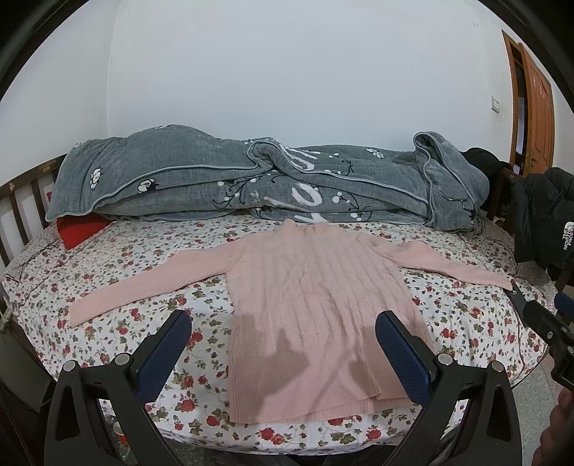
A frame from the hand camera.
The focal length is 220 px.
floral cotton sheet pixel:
(140, 254)
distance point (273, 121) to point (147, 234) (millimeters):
674
